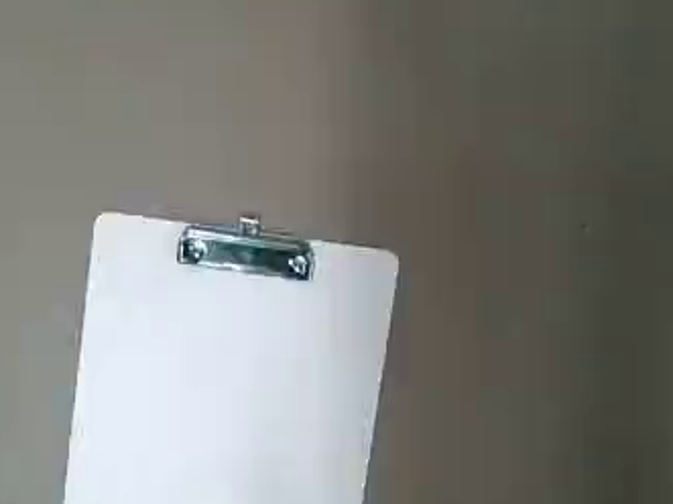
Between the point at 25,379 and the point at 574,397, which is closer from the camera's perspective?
the point at 25,379

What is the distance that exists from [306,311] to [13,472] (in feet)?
0.820

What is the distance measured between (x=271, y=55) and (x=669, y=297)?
0.348 metres

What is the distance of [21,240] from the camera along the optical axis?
560 mm

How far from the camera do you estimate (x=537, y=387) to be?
60.3cm

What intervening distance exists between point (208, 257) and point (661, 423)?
368 millimetres

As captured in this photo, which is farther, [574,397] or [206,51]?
[574,397]

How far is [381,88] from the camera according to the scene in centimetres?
58.3

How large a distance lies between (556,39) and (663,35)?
8.0cm

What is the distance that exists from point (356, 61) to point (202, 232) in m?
0.166

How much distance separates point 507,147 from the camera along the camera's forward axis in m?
0.593

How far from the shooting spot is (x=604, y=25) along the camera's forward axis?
597 mm

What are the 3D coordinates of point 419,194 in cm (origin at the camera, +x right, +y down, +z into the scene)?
(6.0, -4.2, 58.8)

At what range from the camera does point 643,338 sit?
1.998 feet

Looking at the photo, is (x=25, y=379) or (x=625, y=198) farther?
(x=625, y=198)

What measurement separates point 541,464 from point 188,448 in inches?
10.61

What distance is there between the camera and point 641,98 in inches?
23.68

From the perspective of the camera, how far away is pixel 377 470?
0.593m

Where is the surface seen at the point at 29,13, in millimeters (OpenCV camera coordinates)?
(-218, -169, 555)

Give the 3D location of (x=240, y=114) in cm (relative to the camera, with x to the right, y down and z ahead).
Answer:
(-7.0, -9.8, 57.3)

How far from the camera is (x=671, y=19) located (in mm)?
601
